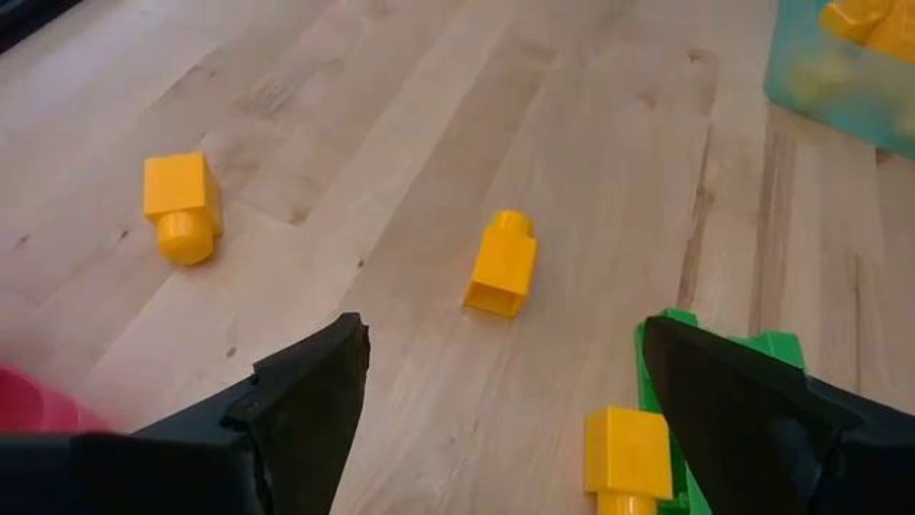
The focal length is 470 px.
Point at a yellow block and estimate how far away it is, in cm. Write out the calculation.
Pixel: (502, 263)
Edges: (491, 314), (521, 212)
Span in the image = sqrt((521 - 491)**2 + (314 - 212)**2) = 106 px
True span ~ 6.4 cm
Depth = focal length * true span / span in the image = 470 * 6.4 / 106 = 28.4 cm
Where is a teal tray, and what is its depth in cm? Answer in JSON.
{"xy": [844, 57], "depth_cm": 36.8}
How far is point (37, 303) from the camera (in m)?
0.25
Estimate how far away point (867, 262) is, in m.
0.34
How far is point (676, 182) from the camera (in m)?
0.35
